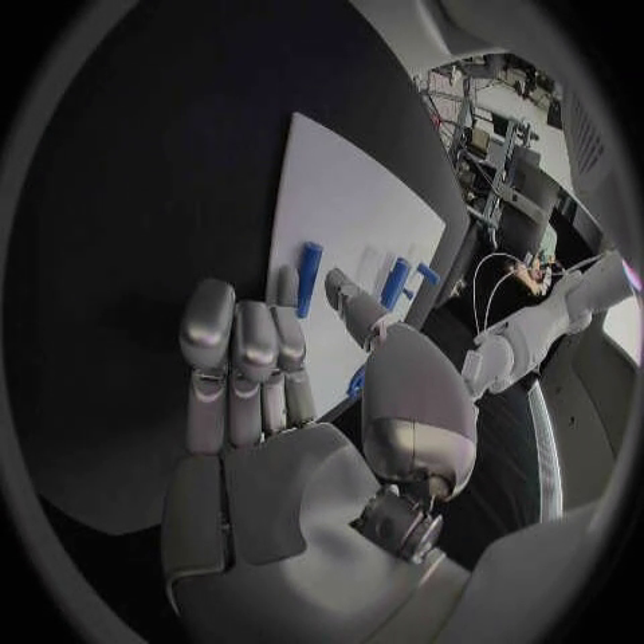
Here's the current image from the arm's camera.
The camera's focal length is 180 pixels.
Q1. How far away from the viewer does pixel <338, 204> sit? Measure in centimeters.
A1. 13.5 centimeters

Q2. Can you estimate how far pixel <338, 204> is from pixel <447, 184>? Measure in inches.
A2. 10.7 inches

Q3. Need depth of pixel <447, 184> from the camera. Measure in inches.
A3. 9.5 inches

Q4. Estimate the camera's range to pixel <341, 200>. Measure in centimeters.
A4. 13.4 centimeters

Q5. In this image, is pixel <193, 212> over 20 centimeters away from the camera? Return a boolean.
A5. False

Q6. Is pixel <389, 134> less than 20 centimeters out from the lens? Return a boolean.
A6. True

